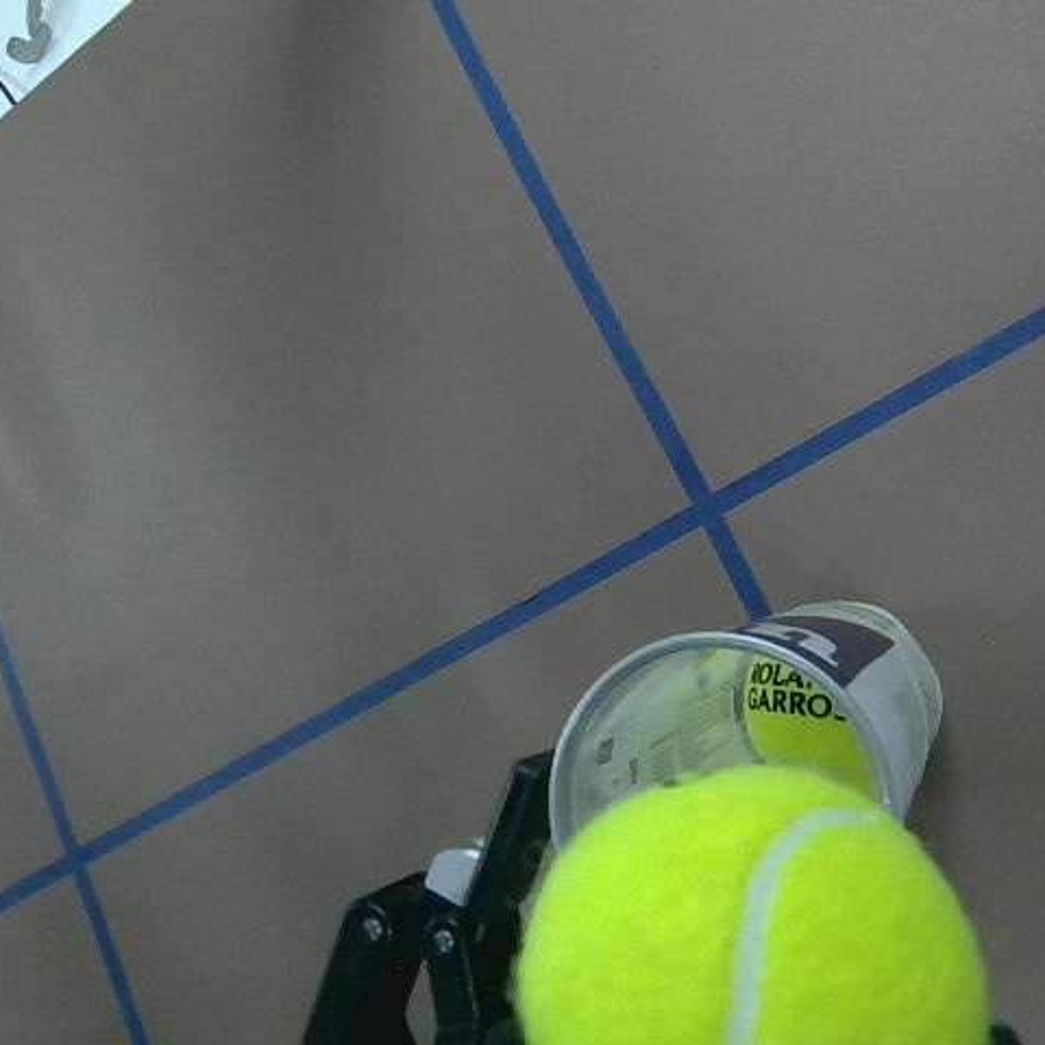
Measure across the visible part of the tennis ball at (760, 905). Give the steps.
Real size ≈ 6.0 cm
Edges: (536, 905), (959, 905)
Size in pixels = 959 − 536 = 423 px
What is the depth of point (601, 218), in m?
0.45
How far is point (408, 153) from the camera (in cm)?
48.8
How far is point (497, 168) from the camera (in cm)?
47.2
